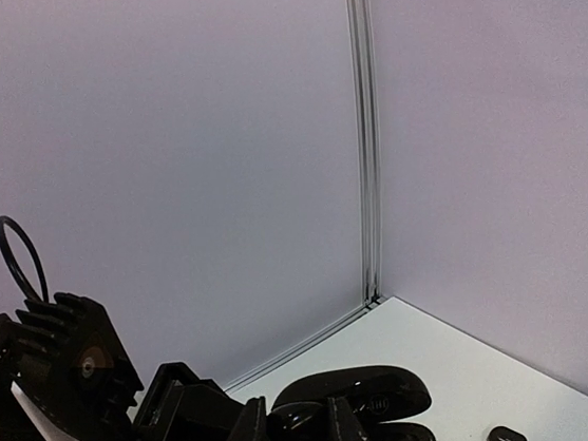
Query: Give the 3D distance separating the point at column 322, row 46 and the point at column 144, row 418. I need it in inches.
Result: ~25.3 in
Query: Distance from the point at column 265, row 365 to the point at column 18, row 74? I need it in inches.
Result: They're about 26.3 in apart.
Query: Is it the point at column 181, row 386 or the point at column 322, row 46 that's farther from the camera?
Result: The point at column 322, row 46 is the farther one.
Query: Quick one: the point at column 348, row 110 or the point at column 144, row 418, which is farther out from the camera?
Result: The farther one is the point at column 348, row 110.
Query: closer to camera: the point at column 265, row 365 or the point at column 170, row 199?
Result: The point at column 170, row 199 is closer to the camera.
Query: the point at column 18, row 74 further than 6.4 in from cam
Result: Yes.
